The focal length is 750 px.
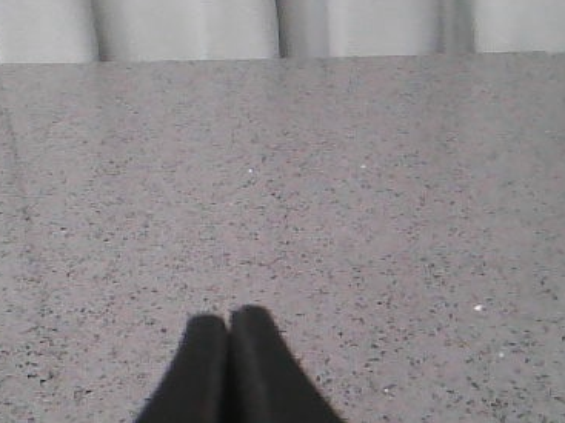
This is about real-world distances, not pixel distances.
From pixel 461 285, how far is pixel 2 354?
223 millimetres

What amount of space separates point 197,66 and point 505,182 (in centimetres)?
30.3

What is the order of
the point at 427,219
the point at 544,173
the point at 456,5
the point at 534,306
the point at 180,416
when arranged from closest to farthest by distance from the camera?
the point at 180,416 < the point at 534,306 < the point at 427,219 < the point at 544,173 < the point at 456,5

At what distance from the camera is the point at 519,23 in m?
0.635

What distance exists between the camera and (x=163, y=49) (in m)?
0.682

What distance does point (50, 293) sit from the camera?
38.8 cm

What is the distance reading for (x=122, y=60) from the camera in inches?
27.14

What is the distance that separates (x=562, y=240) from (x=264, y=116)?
237 mm

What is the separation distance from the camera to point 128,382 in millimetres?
333

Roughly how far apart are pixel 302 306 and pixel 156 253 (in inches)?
3.68

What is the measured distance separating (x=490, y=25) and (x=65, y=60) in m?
0.378

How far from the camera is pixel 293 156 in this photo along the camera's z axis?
19.96 inches

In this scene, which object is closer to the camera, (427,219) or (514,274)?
(514,274)

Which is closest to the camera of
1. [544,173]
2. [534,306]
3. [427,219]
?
[534,306]

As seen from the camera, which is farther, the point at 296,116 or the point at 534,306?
the point at 296,116

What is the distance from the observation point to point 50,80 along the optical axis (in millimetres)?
642

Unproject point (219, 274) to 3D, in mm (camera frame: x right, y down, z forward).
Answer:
(-33, 33, 398)

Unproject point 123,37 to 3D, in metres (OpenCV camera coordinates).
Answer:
(-0.147, -0.161, 0.681)

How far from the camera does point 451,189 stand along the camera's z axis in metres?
0.462

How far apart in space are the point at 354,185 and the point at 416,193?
37 mm

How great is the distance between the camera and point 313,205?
1.485 ft

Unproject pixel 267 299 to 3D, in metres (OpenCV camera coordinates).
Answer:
(-0.008, 0.044, 0.379)

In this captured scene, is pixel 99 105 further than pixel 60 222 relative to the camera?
Yes
